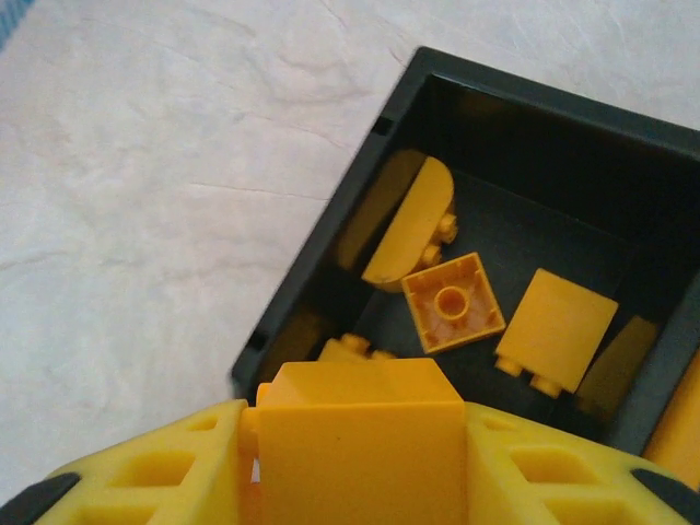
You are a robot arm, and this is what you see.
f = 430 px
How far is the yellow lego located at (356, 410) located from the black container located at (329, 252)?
3.3 inches or so.
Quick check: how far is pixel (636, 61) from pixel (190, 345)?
About 11.1 inches.
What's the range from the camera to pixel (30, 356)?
Depth: 11.2 inches.
